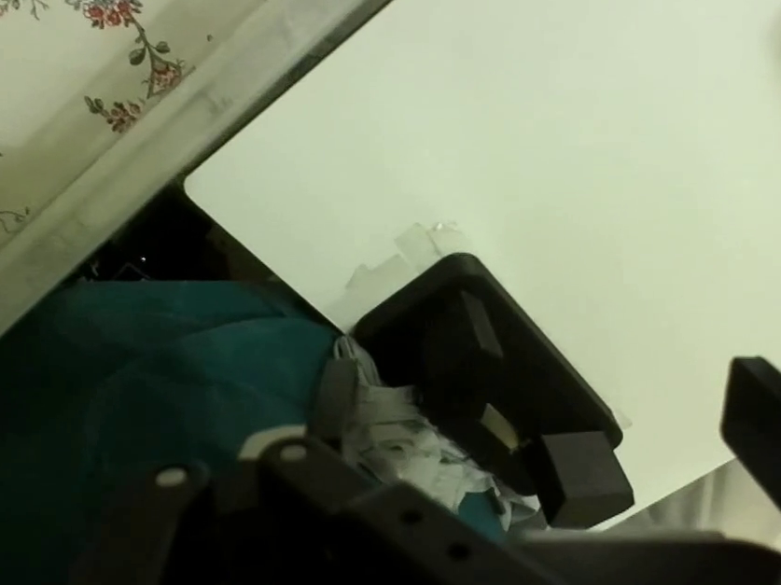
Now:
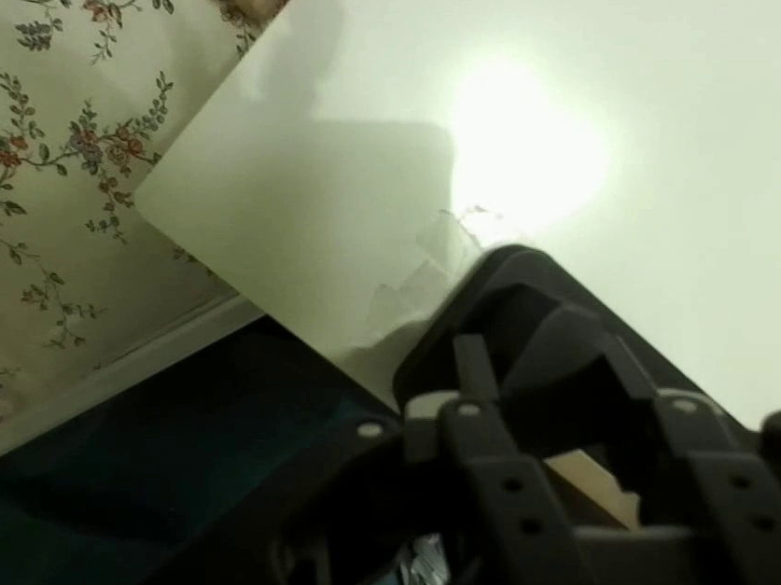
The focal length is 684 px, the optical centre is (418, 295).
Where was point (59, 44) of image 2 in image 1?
out of view
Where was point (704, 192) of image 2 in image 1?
out of view
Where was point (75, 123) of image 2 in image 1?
out of view
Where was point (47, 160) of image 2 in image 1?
out of view
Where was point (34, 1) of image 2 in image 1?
out of view
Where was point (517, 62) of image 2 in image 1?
out of view
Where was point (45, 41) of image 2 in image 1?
out of view
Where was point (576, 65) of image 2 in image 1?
out of view
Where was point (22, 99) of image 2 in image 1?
out of view
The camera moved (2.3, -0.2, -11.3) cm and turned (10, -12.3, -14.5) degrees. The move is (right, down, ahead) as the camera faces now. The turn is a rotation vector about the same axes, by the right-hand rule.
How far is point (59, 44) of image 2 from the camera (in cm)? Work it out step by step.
Same point in image 1: out of view, so can't triangulate
Depth by eye ≈ 45.2 cm
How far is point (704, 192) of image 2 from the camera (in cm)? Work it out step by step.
Same point in image 1: out of view, so can't triangulate
Depth by eye ≈ 19.7 cm
